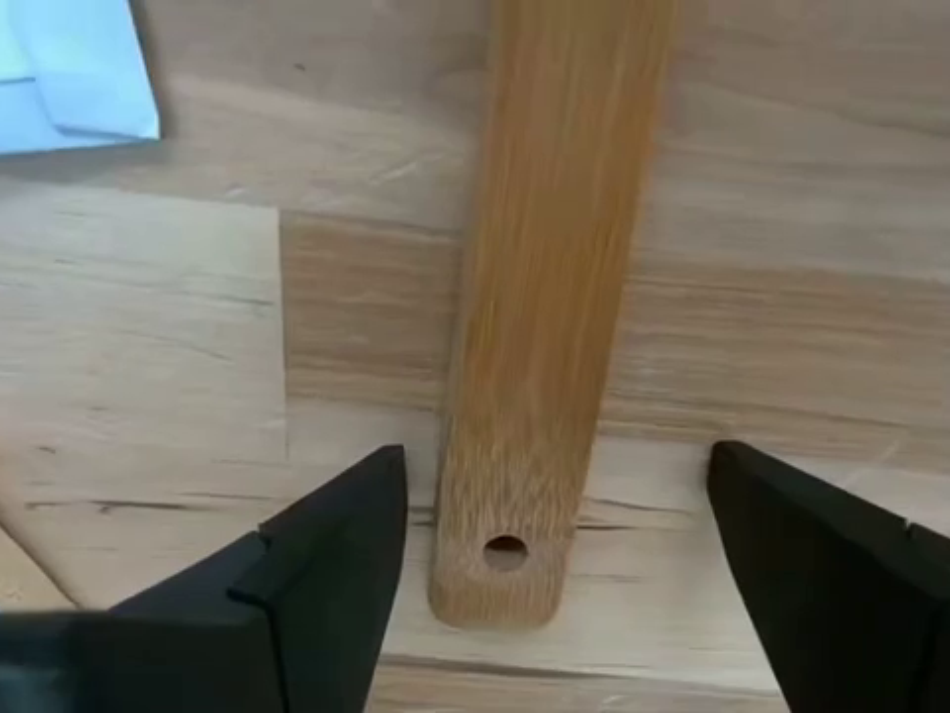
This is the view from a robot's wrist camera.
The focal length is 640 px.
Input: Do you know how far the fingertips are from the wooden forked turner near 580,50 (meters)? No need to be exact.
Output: 0.06 meters.
